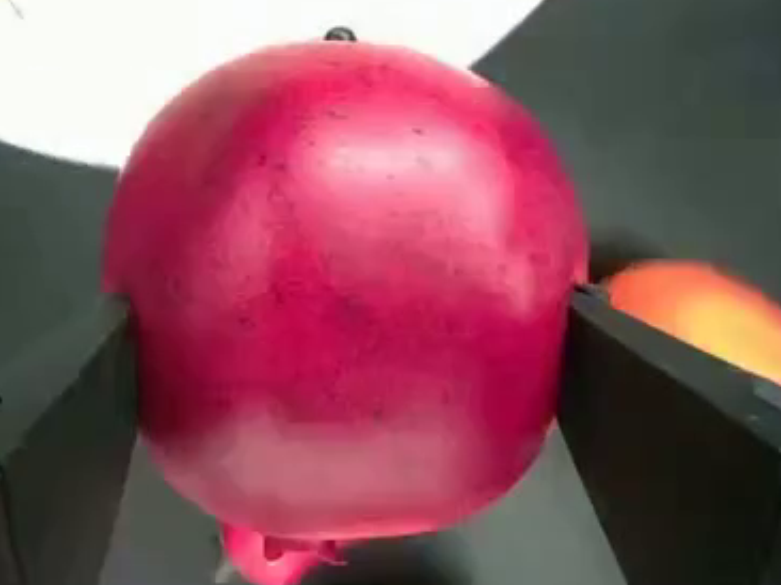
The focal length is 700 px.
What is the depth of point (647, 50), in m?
0.241
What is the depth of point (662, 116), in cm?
24.2
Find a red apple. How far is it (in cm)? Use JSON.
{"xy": [344, 293], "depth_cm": 8.2}
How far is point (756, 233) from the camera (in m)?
0.242
